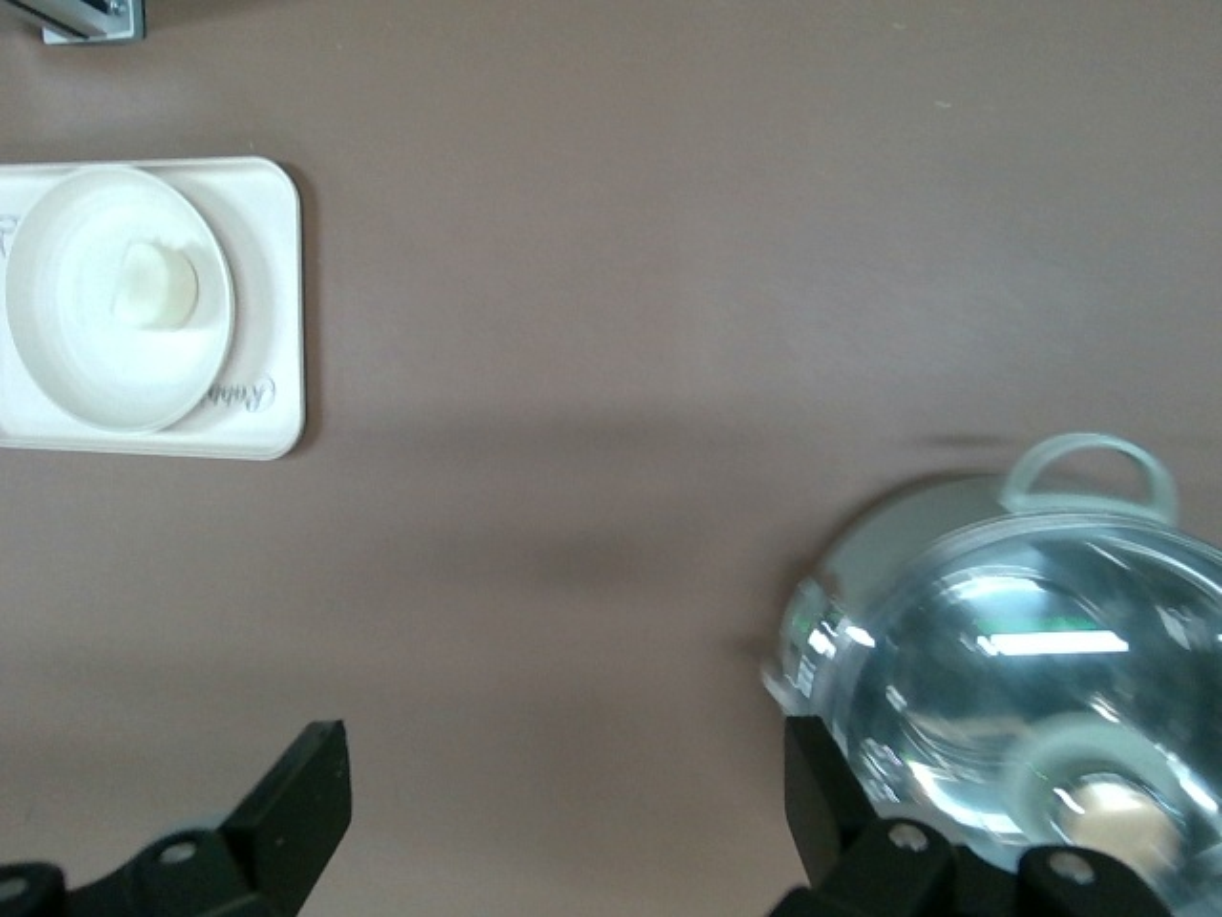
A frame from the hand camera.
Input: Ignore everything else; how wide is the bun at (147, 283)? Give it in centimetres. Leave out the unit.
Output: 6.2
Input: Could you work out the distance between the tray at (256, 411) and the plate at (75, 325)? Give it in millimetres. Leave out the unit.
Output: 176
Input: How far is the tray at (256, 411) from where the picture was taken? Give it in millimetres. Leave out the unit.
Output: 562
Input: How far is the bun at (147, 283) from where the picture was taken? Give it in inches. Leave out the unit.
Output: 22.2
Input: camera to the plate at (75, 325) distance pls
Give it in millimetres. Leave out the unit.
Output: 588
